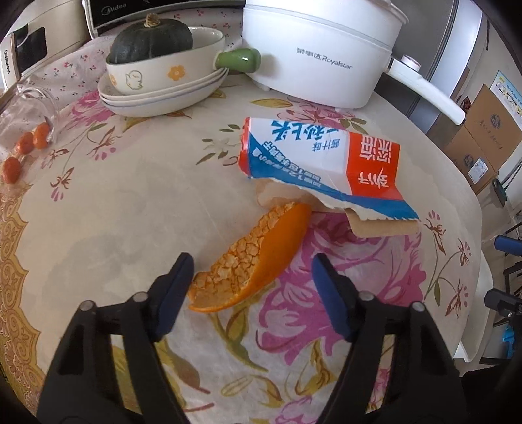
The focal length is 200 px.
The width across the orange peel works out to 33 millimetres.
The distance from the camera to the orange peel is 106 millimetres.
